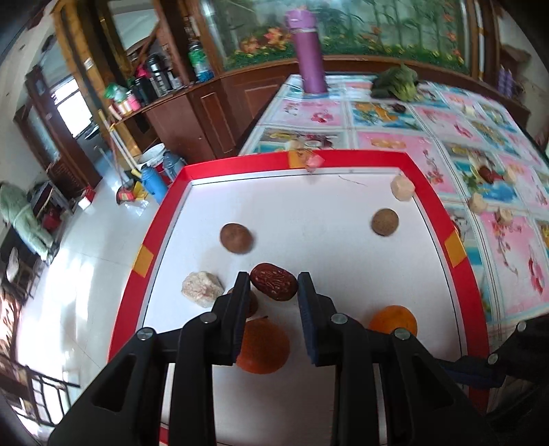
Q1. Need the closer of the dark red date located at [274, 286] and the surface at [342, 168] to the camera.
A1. the dark red date located at [274, 286]

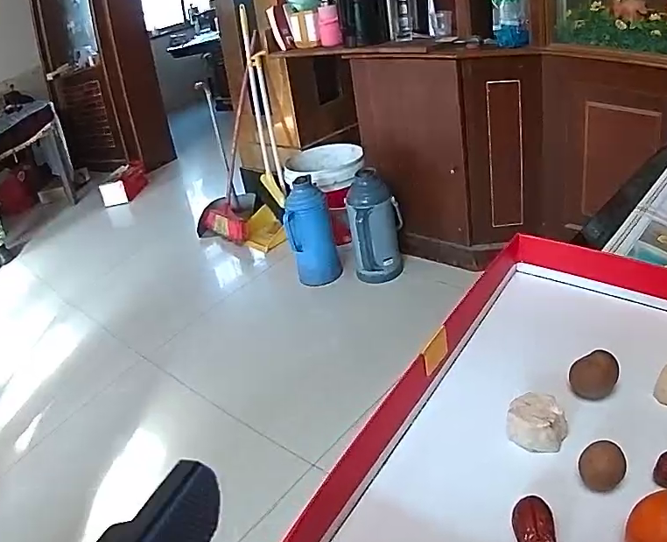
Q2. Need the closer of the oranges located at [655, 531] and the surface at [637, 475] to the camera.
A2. the oranges located at [655, 531]

